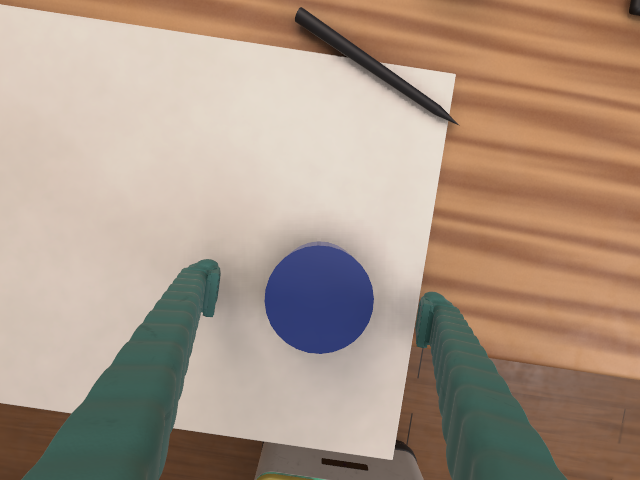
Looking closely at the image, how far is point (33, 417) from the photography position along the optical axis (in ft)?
3.581

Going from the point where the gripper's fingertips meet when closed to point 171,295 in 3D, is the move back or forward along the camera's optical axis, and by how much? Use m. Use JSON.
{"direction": "back", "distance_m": 0.115}

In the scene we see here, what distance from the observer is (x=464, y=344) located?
0.170 m

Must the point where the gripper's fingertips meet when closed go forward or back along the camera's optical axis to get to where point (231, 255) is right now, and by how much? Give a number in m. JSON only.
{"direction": "forward", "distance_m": 0.025}

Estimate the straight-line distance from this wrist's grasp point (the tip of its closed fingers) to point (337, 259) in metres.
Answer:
0.067

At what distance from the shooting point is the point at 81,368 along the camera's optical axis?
32.8cm

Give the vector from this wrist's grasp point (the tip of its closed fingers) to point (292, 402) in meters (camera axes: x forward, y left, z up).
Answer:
(0.031, 0.028, -0.119)

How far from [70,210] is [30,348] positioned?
0.156m

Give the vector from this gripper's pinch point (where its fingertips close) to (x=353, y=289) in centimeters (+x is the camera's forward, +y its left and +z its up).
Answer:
(-4.9, -2.9, 1.7)

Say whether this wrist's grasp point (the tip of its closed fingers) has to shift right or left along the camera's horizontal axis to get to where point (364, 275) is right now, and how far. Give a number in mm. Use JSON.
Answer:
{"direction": "right", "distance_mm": 38}

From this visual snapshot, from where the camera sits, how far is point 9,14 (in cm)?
31.3

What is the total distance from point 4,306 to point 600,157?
65.6cm

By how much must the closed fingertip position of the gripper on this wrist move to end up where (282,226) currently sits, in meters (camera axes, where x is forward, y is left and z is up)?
(0.024, 0.038, 0.072)

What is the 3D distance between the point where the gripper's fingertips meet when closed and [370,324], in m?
0.071

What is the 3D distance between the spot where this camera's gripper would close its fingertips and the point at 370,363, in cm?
9.9

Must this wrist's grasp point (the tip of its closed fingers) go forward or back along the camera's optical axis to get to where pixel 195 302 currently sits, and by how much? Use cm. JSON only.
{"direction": "back", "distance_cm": 11.4}

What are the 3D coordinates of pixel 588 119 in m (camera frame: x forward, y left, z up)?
(0.320, -0.283, 0.127)

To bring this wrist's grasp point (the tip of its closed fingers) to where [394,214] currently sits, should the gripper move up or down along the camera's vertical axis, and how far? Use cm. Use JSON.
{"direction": "up", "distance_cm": 8.5}

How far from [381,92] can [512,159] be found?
6.14 inches

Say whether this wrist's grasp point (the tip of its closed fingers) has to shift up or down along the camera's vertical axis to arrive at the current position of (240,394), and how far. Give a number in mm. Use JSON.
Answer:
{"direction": "down", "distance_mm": 110}
